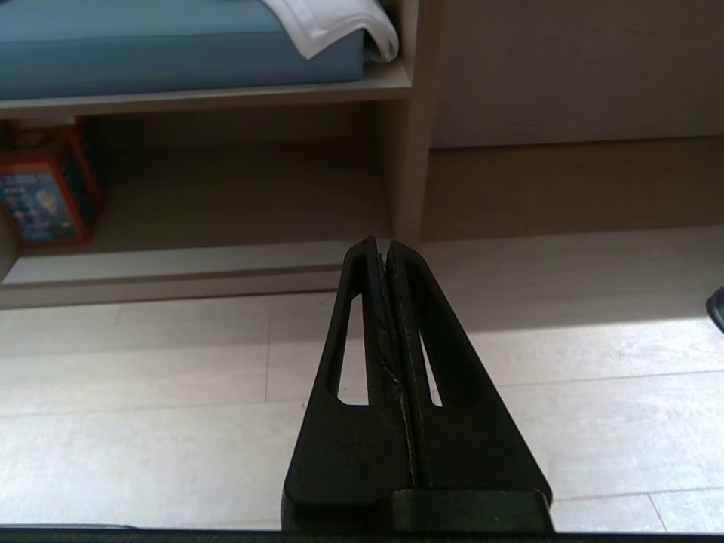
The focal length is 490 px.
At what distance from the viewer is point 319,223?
3.434 feet

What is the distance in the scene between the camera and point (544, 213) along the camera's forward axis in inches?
46.77

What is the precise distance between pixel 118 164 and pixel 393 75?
793 millimetres

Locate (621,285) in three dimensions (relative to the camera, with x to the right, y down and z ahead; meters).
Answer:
(0.535, 0.028, 1.021)

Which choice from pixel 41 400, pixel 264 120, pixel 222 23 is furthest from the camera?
pixel 264 120

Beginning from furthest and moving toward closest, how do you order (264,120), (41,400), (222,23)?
1. (264,120)
2. (41,400)
3. (222,23)

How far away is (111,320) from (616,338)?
0.975 meters

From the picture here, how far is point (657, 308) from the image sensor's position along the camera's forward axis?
97.8 centimetres

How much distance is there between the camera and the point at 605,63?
4.131 ft

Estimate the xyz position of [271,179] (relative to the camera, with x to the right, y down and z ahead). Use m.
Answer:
(-0.216, -0.220, 1.160)

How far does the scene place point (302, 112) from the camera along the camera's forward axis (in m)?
1.247

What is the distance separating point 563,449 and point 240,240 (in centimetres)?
70.6

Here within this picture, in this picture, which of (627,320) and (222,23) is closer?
(222,23)

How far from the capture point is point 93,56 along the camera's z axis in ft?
2.219

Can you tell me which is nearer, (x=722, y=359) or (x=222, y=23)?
(x=222, y=23)

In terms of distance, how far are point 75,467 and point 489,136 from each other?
1224 mm

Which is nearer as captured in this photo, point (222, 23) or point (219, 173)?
point (222, 23)

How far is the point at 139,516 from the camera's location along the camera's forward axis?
0.684 metres

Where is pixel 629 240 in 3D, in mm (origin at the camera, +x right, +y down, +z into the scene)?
(604, -70, 1118)

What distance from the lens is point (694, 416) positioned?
0.815 meters

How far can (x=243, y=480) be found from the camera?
72.9 cm

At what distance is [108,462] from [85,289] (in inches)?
14.13

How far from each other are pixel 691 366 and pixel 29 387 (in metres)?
1.180
